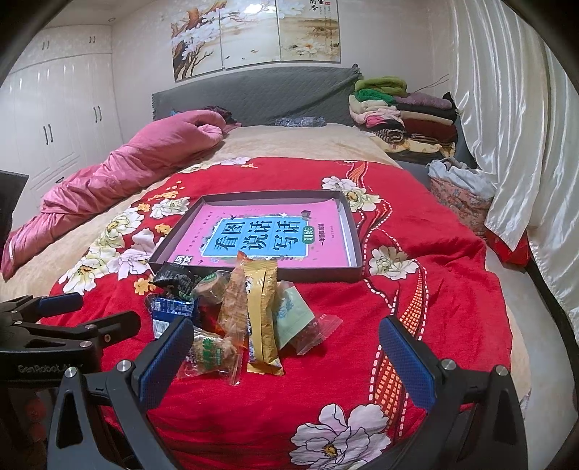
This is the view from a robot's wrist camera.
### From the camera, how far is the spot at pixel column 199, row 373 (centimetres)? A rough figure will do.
The spot at pixel column 199, row 373 sits about 19 cm away.

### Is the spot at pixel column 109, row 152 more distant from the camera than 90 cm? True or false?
true

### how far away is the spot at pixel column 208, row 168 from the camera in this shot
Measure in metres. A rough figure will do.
The depth is 0.70 m.

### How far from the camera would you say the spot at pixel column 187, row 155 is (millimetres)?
Maybe 849 mm.

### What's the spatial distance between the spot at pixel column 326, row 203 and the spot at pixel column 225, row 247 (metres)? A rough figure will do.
They're about 0.21 m apart.

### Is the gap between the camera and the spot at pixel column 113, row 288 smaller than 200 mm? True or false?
false

